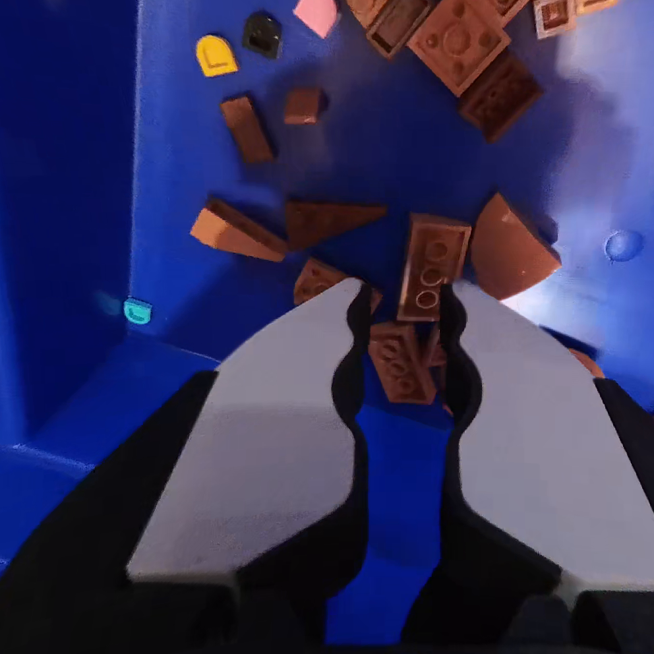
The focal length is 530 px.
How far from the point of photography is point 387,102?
126mm

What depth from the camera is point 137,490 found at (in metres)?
0.078

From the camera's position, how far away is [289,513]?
0.236 feet

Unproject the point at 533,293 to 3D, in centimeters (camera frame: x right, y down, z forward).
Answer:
(6.1, -1.0, 14.7)

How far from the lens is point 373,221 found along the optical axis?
0.147m

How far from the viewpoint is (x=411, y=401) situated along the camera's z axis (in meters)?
0.179

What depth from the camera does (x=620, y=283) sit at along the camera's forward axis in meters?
0.138

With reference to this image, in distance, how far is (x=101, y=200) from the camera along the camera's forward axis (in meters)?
0.145

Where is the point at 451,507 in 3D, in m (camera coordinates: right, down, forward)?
(0.018, 0.025, 0.071)

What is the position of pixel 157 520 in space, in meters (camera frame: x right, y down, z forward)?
(-0.021, 0.025, 0.073)

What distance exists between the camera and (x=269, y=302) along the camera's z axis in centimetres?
17.2

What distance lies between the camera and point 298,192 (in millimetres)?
146
